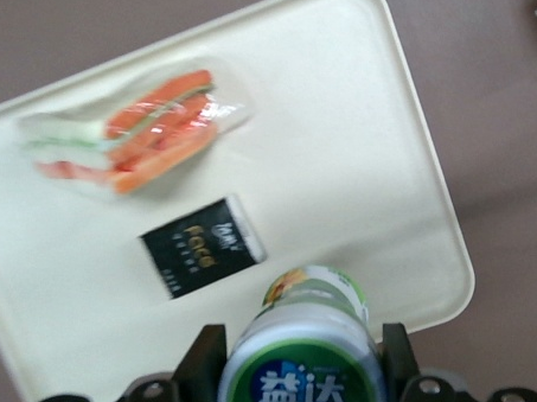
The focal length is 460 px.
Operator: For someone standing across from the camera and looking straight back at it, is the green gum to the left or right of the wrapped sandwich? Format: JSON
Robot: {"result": "left"}
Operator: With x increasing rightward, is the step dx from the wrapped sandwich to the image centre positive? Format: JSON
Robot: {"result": "yes"}
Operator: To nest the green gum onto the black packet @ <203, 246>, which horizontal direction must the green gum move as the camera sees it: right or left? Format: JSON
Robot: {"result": "left"}
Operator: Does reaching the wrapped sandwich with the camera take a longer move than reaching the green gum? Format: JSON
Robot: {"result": "yes"}
